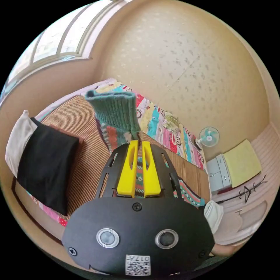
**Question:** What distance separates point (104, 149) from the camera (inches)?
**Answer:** 22.6in or so.

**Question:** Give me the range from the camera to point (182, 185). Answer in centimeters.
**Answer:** 70.2cm, roughly.

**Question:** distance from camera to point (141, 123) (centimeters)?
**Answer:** 93.4cm from the camera.

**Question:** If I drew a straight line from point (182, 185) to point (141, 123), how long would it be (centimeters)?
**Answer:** Best guess: 81.0cm.

